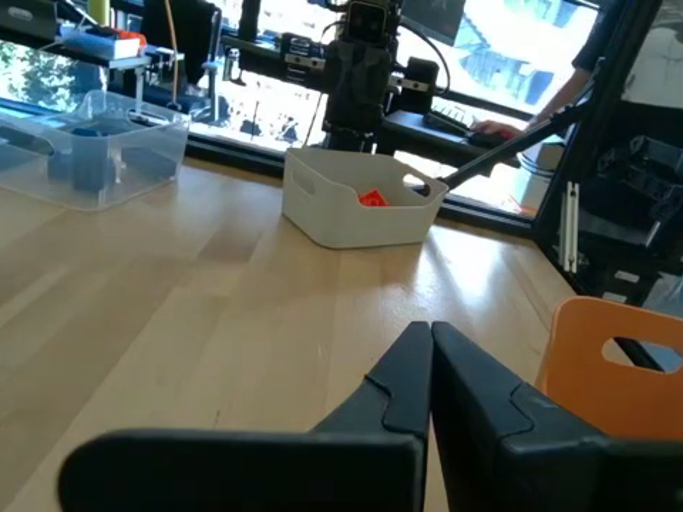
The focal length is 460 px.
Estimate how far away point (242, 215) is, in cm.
59.1
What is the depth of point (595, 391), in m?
0.322
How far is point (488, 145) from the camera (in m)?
1.170
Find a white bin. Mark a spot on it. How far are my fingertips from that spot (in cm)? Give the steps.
Where the fingertips would meet: pixel (425, 340), depth: about 11.0 cm
White bin: pixel (310, 194), depth: about 56.3 cm
Forward = object depth - fingertip depth = 56.3 - 11.0 = 45.3 cm
Right of the fingertips: about -9.8 cm
Down from the fingertips: about -10.0 cm
Total distance = sqrt(forward^2 + right^2 + down^2) = sqrt(45.3^2 + (-9.8)^2 + (-10.0)^2) = 47.4 cm
